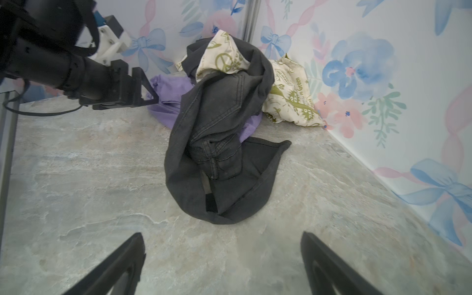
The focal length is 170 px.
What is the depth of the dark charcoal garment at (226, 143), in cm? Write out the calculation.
Real span ≈ 27.6 cm
Edge pixels: (196, 217), (262, 55)
Span in pixels = √((262 − 196)² + (217 − 55)²) = 175 px
Distance = focal length × real span / span in pixels = 170 × 27.6 / 175 = 26.8 cm
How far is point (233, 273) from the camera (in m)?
0.27
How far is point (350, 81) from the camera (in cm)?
41.8
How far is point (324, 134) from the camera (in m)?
0.47
